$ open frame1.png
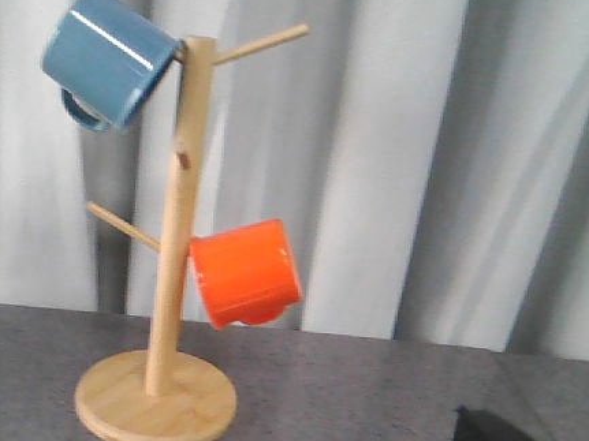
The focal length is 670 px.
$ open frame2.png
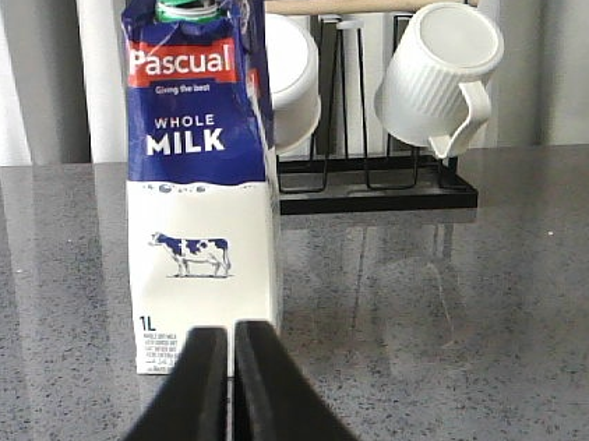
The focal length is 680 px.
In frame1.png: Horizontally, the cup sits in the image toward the left.
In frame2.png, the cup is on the right.
